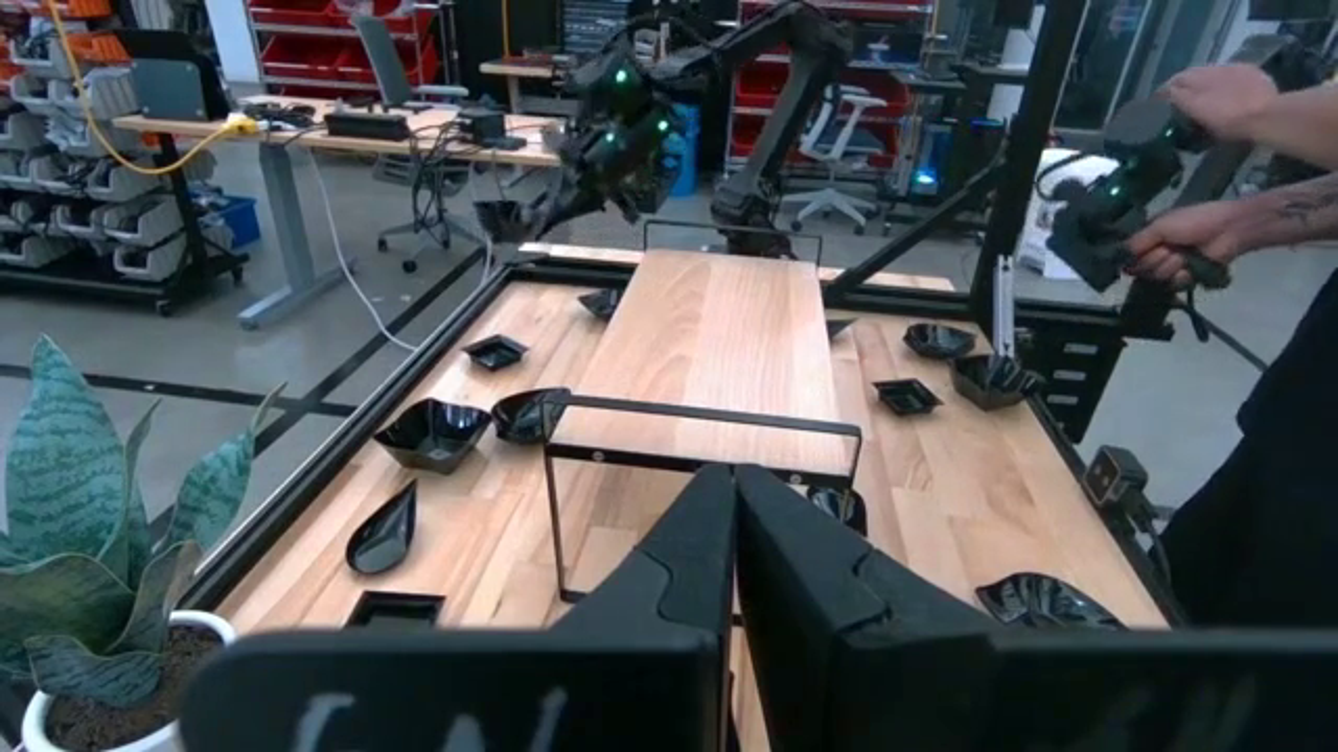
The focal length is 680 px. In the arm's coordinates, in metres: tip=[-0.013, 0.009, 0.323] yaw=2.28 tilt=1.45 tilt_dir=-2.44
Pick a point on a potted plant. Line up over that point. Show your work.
Potted plant: pixel (109, 650)
Where the gripper would land: below the image
Error right in the image ~ -0.281 m
Error up in the image ~ 0.148 m
Image right, in the arm's axes = (cos(yaw), sin(yaw)) = (cos(2.28), sin(2.28)) = (-0.651, 0.759)
Image up, in the arm's axes = (-sin(yaw), cos(yaw)) = (-0.759, -0.651)
Move = error right * image right + error up * image up = -0.281 * (-0.651, 0.759) + 0.148 * (-0.759, -0.651) = (0.071, -0.310) m
New position = tip + move = (-0.013, 0.009) + (0.071, -0.310) = (0.058, -0.301) m
Length of the move = sqrt(0.071**2 + (-0.310)**2) = 0.318 m
Already lined up (within 0.02 m)? 0.318 >= 0.02, so no
